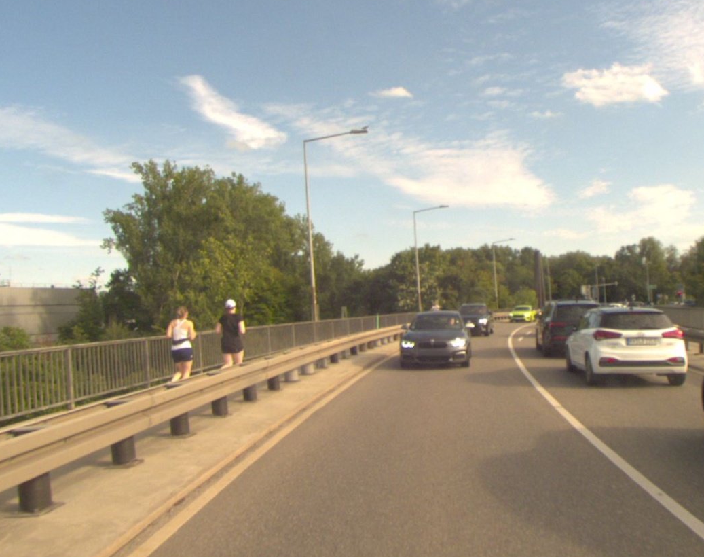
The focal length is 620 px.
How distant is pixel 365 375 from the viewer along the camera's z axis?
588 inches

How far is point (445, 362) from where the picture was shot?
52.1 feet

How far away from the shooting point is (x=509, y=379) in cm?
1343

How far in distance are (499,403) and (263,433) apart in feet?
14.1

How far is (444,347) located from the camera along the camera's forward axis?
16.1m

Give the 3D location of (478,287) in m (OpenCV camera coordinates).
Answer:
(14.44, 1.03, 67.72)

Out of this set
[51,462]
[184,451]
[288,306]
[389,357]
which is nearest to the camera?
[51,462]

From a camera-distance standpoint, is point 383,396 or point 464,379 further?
point 464,379

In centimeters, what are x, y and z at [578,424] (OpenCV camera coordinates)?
(316, 201, 816)

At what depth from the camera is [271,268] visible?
3124 inches

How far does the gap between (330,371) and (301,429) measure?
665 centimetres

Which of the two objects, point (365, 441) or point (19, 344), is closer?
point (365, 441)

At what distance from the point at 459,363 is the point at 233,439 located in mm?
9494

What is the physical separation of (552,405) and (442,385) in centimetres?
311

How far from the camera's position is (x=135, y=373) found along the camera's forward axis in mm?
11905

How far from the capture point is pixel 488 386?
12.3 metres

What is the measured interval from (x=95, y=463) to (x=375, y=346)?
58.4 feet

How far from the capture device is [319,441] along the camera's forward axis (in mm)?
7771

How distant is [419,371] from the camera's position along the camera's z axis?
50.6ft

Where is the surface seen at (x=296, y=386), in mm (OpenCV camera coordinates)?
(-1036, 2151, 12315)

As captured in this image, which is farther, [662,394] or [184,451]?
[662,394]

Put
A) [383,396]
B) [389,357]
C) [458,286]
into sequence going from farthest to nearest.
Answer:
[458,286], [389,357], [383,396]

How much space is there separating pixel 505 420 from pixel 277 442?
10.8 feet
